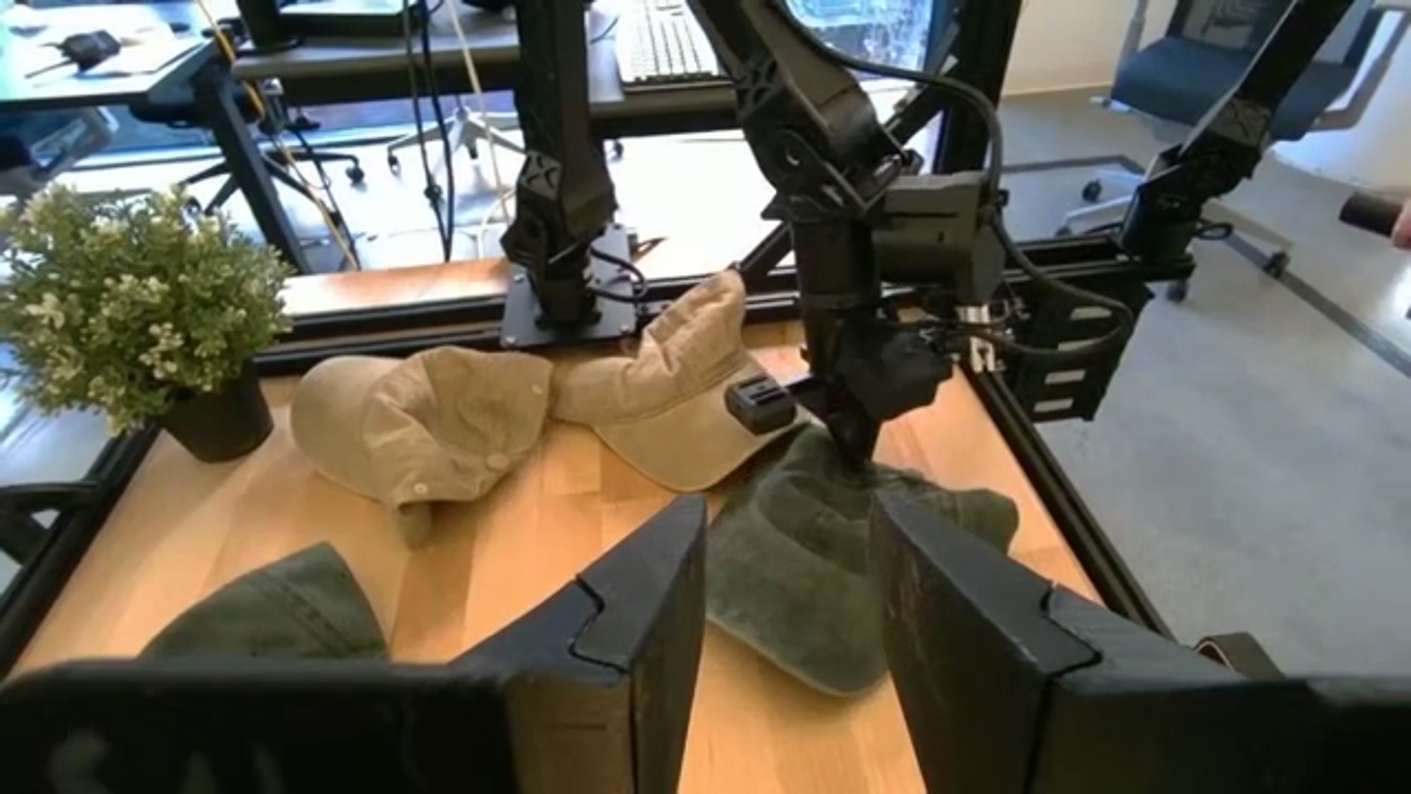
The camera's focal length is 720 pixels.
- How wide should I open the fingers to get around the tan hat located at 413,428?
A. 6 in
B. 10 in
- A
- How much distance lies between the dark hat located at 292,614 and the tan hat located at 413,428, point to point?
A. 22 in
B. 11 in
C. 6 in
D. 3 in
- C
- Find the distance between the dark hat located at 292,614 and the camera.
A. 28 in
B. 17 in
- B
